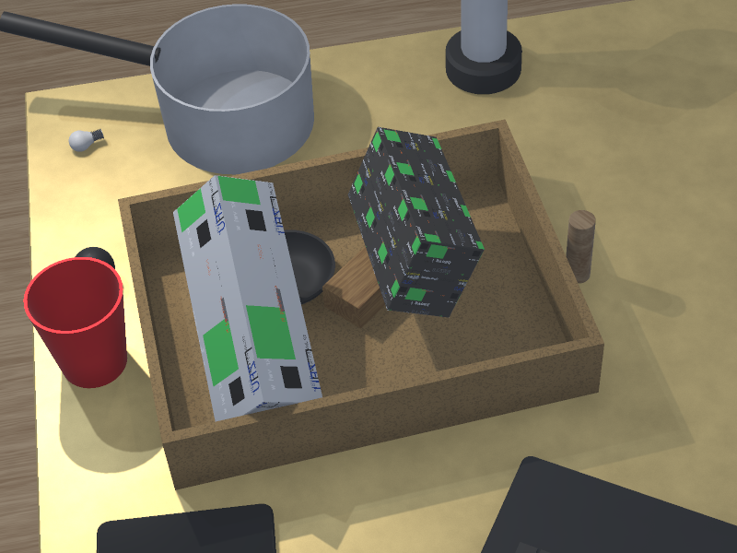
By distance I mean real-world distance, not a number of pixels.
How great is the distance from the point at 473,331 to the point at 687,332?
20.4cm

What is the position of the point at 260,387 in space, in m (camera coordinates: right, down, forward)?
(-0.093, 0.096, 1.268)

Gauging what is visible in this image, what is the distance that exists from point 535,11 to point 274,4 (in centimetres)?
52.0

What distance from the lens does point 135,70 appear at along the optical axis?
283.2 centimetres

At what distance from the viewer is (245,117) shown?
151.3cm

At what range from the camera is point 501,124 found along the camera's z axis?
4.916 feet

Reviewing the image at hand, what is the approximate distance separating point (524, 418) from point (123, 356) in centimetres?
38.3

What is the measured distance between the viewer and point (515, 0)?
2.911 m

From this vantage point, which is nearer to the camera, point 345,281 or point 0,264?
point 345,281

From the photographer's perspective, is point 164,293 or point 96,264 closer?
point 96,264

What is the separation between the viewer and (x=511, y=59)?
1621mm

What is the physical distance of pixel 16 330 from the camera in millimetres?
2429

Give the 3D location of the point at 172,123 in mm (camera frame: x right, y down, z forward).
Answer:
(-207, -161, 1556)

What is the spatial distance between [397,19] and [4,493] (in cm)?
122.7

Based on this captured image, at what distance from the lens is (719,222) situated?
1.499 meters

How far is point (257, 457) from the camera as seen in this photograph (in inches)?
51.81

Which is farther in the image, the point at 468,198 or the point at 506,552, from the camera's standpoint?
the point at 468,198
